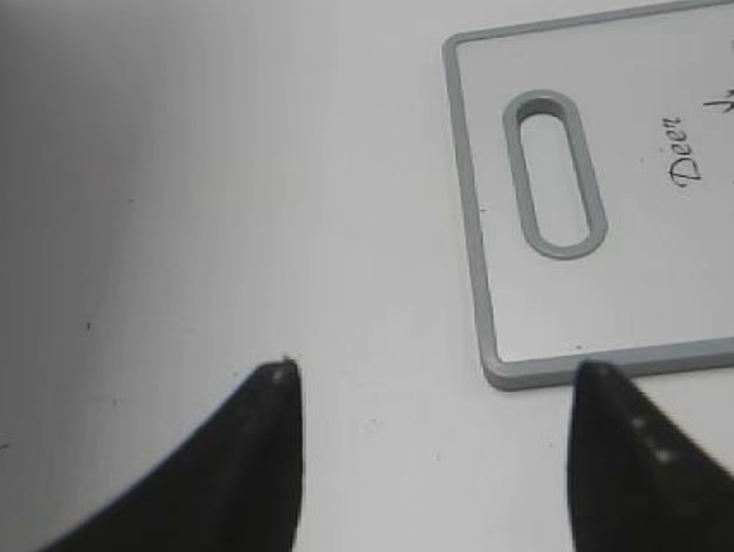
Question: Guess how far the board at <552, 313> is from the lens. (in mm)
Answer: 370 millimetres

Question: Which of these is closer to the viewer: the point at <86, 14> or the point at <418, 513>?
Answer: the point at <418, 513>

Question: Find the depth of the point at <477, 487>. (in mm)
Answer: 338 millimetres

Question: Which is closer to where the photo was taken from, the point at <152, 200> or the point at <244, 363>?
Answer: the point at <244, 363>

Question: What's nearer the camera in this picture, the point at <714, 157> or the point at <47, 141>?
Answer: the point at <714, 157>

